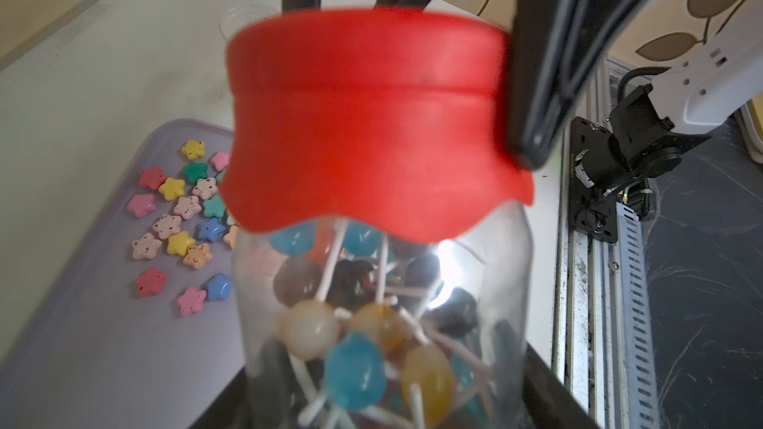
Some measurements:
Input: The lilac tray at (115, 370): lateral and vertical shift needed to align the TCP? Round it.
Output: left by 0.24 meters and down by 0.16 meters
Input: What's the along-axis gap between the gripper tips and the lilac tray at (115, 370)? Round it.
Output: approximately 0.09 meters
